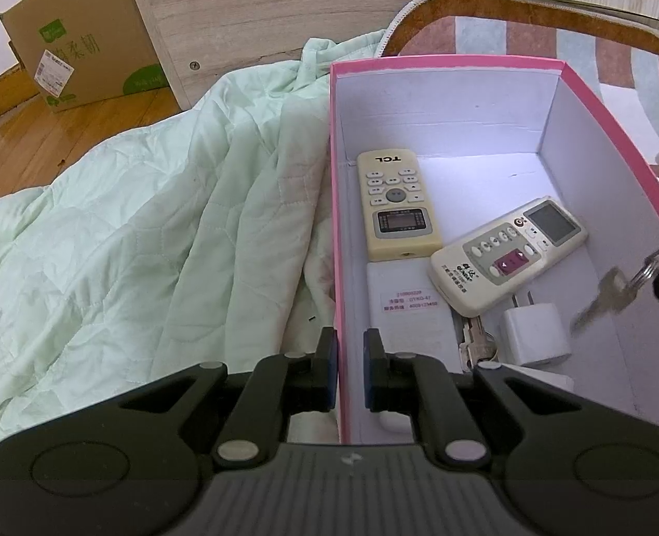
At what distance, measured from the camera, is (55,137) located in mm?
563

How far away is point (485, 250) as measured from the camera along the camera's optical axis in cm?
25.2

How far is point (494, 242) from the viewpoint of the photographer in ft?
0.839

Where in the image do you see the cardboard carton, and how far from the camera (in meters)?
[80, 36], 0.449 meters

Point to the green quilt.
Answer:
[137, 197]

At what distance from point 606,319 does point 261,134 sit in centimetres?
36.4

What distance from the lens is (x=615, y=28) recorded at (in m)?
0.327

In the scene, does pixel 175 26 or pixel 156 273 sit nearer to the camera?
pixel 156 273

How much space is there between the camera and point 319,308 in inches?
11.07

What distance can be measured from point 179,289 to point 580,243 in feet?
1.068

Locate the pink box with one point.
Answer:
(337, 218)

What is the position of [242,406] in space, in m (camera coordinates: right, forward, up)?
(-0.018, 0.076, -0.029)

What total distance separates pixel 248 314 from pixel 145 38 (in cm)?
48.2

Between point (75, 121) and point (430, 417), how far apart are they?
0.769m

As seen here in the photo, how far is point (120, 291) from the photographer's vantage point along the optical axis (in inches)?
12.14

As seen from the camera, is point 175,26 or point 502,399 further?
point 175,26

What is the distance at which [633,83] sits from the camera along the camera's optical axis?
0.357 meters

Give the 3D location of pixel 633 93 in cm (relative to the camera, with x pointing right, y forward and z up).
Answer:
(40.0, 35.7, 22.8)

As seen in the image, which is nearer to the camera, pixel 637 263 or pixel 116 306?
pixel 637 263

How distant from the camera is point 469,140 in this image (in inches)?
12.79
